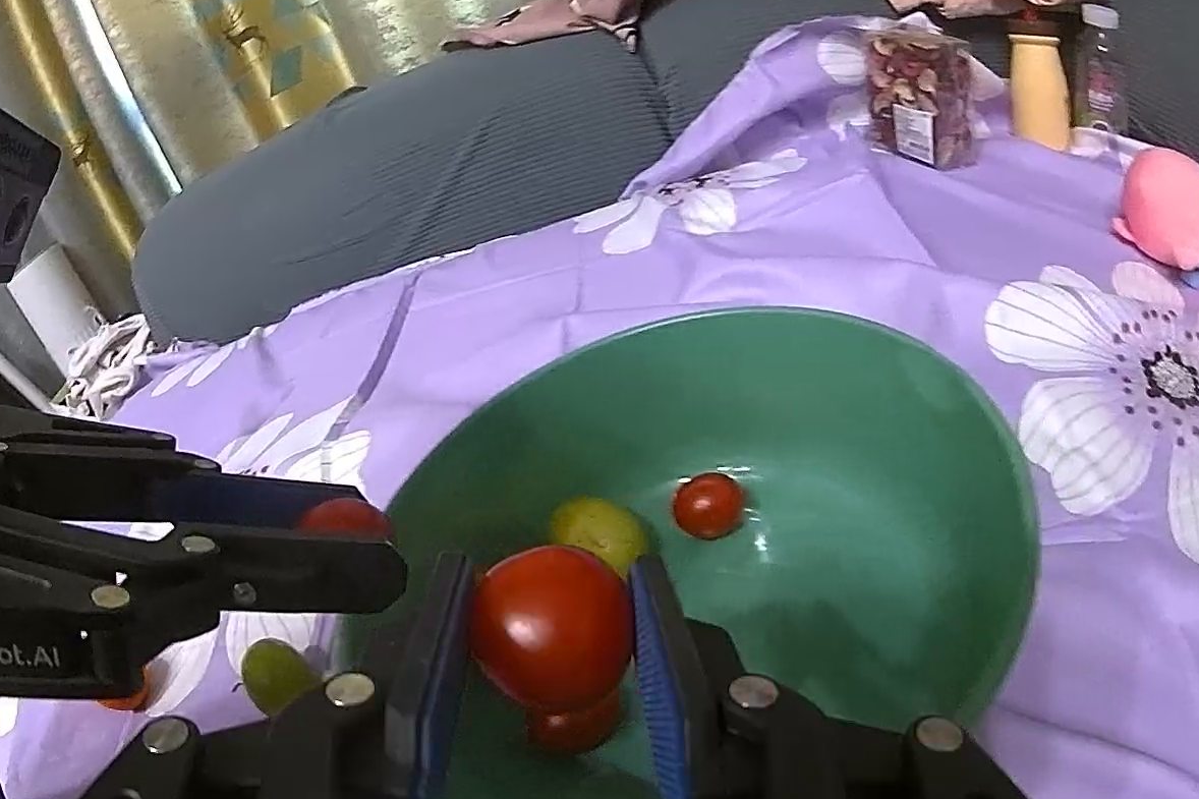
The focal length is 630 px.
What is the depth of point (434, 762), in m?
0.072
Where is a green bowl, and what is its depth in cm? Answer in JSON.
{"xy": [878, 574], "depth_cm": 19.5}
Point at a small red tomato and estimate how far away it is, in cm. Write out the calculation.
Location: (708, 505)
Edges: (672, 506), (744, 506)
Apparent size = 744 − 672 = 72 px
Actual size ≈ 2.9 cm
Depth = focal length × actual size / apparent size = 630 × 2.9 / 72 = 25.4 cm
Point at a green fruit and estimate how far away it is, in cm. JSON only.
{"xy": [279, 675], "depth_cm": 23.4}
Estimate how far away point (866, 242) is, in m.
0.359
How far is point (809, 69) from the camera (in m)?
0.493
